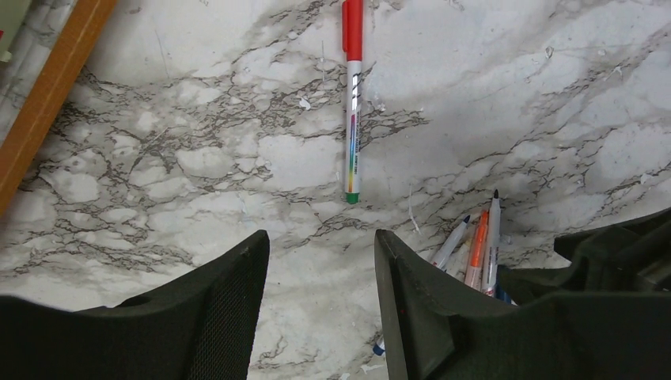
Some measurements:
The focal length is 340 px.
Q1. Is the white pen at pixel [490, 261] the wrong answer to 'which is more to the left in this image, the white pen at pixel [490, 261] or the red pen cap at pixel [355, 49]?'
A1. yes

Q2. If this photo were rotated a quarter turn clockwise, would the red pen cap at pixel [355, 49] end up above or below the white pen at pixel [490, 261]?
A2. above

